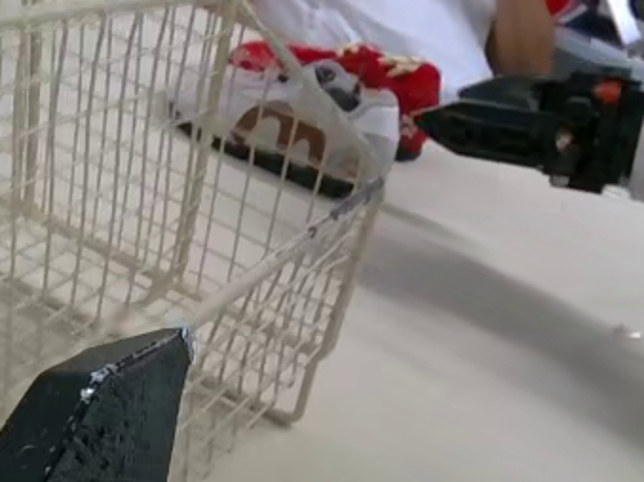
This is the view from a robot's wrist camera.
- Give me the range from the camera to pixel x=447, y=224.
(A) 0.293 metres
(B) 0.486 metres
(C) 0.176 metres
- (B) 0.486 metres
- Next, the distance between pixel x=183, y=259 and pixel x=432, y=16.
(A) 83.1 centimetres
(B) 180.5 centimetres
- (A) 83.1 centimetres
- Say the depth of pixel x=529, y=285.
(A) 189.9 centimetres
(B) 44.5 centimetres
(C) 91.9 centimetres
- (B) 44.5 centimetres
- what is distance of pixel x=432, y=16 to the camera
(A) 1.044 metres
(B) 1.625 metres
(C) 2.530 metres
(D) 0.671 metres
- (A) 1.044 metres
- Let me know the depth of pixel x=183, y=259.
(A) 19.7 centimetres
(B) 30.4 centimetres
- (B) 30.4 centimetres
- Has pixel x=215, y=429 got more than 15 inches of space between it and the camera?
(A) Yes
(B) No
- (B) No
